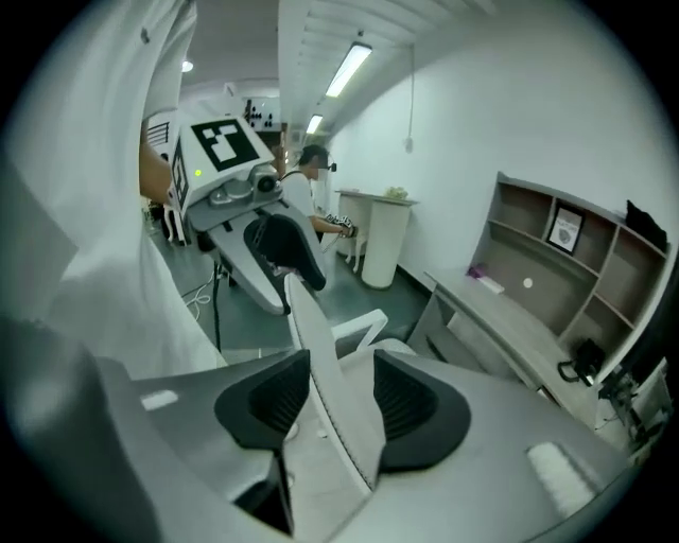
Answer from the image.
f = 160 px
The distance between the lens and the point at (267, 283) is 5.1 in.
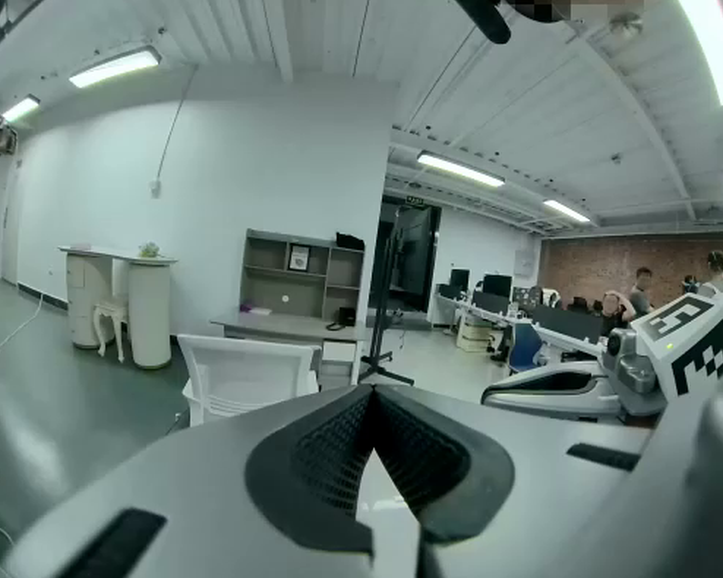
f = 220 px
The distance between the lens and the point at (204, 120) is 55.6 in.
